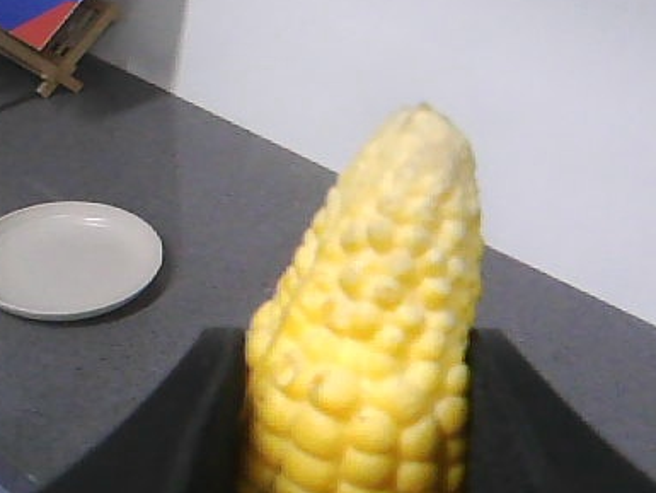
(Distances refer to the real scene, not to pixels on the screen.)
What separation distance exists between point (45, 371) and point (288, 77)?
54.5 cm

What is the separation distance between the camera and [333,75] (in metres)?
1.13

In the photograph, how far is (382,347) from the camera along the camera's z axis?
100 millimetres

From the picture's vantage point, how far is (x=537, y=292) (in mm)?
1032

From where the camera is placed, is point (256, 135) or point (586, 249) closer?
point (586, 249)

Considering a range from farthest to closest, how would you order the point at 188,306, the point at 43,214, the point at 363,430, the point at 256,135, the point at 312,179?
1. the point at 256,135
2. the point at 312,179
3. the point at 43,214
4. the point at 188,306
5. the point at 363,430

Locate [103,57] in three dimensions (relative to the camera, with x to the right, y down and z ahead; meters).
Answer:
(-0.371, -0.312, 1.389)

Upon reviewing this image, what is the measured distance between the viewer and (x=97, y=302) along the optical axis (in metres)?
0.89

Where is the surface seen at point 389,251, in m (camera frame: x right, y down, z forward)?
(0.008, 0.001, 0.103)

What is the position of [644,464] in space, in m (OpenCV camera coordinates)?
(0.302, 0.207, 0.817)

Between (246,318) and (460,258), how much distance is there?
82.1cm

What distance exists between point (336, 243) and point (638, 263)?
95.1 centimetres

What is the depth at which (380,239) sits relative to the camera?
0.10 metres

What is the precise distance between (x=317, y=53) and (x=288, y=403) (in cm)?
106.8

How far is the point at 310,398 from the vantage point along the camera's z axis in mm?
98

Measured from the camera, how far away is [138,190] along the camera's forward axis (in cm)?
108.9

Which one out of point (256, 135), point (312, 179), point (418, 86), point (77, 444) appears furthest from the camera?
point (256, 135)

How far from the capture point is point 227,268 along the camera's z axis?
98.5 cm

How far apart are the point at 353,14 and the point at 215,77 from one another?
282 millimetres

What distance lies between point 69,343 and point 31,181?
0.31m

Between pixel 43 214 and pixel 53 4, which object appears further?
pixel 53 4

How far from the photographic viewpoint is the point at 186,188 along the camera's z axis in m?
1.11
